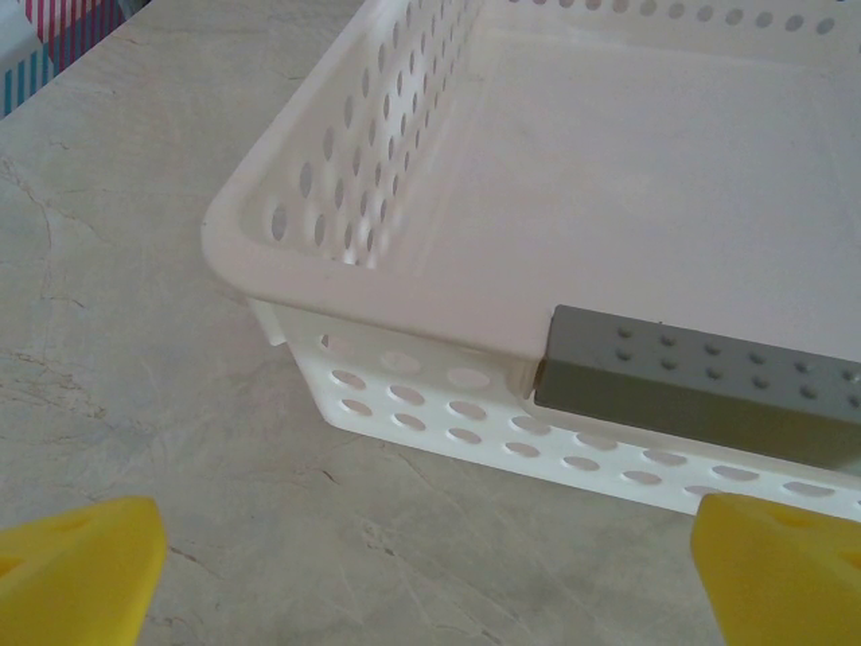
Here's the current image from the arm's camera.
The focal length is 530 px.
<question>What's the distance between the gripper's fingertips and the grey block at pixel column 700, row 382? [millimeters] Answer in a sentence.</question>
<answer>From the fingertips, the distance to the grey block at pixel column 700, row 382 comes to 51 millimeters.</answer>
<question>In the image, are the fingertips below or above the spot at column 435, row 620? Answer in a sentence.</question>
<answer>In the image, the fingertips are above the spot at column 435, row 620.</answer>
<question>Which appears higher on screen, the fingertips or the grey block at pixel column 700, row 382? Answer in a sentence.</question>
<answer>The grey block at pixel column 700, row 382 is higher in the picture.</answer>
